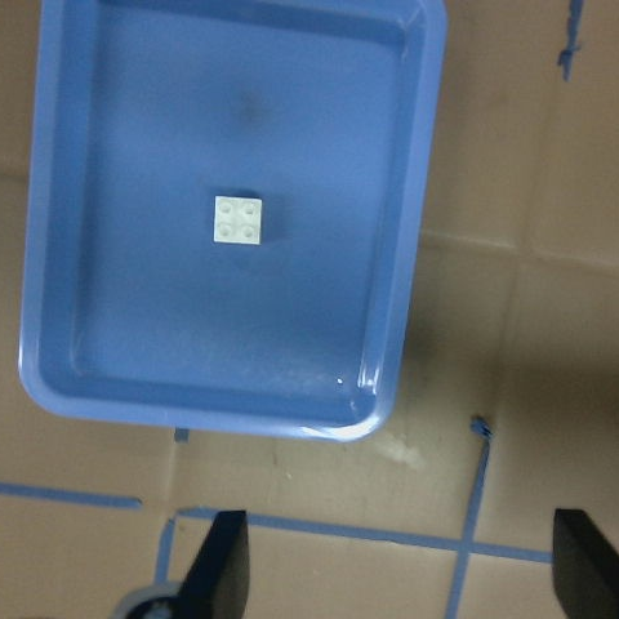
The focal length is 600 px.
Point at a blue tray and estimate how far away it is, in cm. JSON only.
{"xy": [178, 103], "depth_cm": 42.9}
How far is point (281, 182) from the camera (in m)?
0.441
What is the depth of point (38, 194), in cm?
40.1
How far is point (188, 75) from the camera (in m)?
0.427
